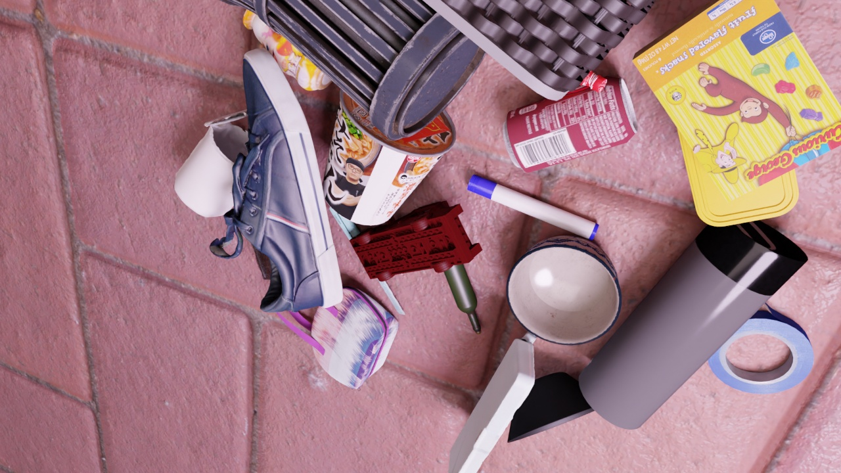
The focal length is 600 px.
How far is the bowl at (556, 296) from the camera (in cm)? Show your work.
Opposite edges: (506, 288), (620, 288)
Actual span ≈ 12.1 cm
Span in the image = 620 - 506 = 114 px
Distance from the camera = focal length × actual span / span in the image = 600 × 12.1 / 114 = 63.7 cm
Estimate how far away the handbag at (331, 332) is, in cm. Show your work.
Opposite edges: (291, 312), (356, 388)
Actual span ≈ 13.1 cm
Span in the image = √((356 - 291)² + (388 - 312)²) = 100 px
Distance from the camera = focal length × actual span / span in the image = 600 × 13.1 / 100 = 78.6 cm
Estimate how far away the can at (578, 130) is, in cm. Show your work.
Opposite edges: (505, 144), (632, 105)
Actual span ≈ 12.6 cm
Span in the image = √((632 - 505)² + (144 - 105)²) = 133 px
Distance from the camera = focal length × actual span / span in the image = 600 × 12.6 / 133 = 56.8 cm
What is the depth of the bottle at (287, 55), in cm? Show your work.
Opposite edges: (242, 17), (323, 89)
Actual span ≈ 11.5 cm
Span in the image = √((323 - 242)² + (89 - 17)²) = 108 px
Distance from the camera = focal length × actual span / span in the image = 600 × 11.5 / 108 = 63.9 cm
